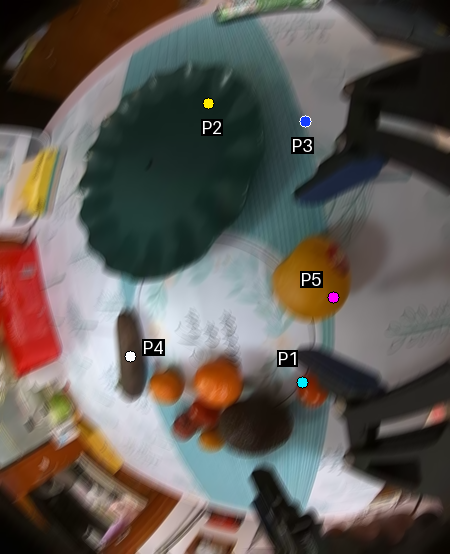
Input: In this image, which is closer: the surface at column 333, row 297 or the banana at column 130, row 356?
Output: Of the surface at column 333, row 297 and the banana at column 130, row 356, nearest the camera position is the surface at column 333, row 297.
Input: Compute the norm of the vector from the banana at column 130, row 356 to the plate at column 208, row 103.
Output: The banana at column 130, row 356 and the plate at column 208, row 103 sit about 0.277 meters from each other.
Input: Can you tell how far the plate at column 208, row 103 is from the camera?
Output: Seen from the camera, the plate at column 208, row 103 lies at a depth of 0.151 meters.
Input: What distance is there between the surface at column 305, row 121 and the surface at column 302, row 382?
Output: From the surface at column 305, row 121 to the surface at column 302, row 382 it is 0.220 meters.
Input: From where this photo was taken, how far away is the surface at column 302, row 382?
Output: The surface at column 302, row 382 lies at roughly 0.155 meters from the camera.
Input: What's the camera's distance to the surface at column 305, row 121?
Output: The picture puts the surface at column 305, row 121 at a depth of 0.137 meters.
